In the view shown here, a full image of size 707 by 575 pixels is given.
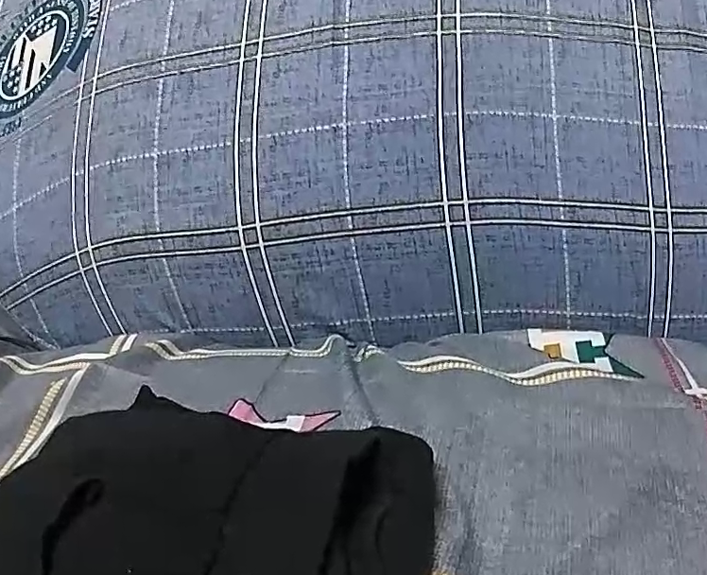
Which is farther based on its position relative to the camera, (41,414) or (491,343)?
(491,343)

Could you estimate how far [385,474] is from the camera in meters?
0.209

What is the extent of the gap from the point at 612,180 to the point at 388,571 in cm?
34.2

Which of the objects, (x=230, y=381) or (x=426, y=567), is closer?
(x=426, y=567)

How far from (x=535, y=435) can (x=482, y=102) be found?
25.5 centimetres

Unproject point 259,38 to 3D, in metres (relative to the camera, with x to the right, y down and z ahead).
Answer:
(-0.080, -0.205, 0.439)

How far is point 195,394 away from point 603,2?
42.2 centimetres

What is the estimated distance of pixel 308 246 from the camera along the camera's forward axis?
0.438 meters

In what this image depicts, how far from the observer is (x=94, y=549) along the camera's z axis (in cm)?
17.0

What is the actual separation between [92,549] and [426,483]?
0.130 meters

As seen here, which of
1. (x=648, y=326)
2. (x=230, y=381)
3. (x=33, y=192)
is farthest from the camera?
(x=33, y=192)

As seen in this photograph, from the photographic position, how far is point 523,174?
1.351 feet

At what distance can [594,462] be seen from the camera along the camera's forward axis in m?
0.251

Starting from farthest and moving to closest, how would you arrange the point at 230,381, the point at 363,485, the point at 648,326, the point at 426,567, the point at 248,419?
1. the point at 648,326
2. the point at 230,381
3. the point at 248,419
4. the point at 363,485
5. the point at 426,567

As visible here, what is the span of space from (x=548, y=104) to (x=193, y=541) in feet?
1.240

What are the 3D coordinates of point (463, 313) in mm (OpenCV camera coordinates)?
(83, 19, 438)

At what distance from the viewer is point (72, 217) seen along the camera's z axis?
464 mm

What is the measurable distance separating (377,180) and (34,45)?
37.4 centimetres

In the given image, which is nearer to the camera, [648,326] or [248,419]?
[248,419]

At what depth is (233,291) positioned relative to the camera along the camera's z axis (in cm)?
45.6

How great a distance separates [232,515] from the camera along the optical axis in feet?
0.597

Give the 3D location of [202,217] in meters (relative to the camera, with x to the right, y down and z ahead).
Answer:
(-0.118, -0.058, 0.446)

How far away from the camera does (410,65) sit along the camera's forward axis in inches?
16.63
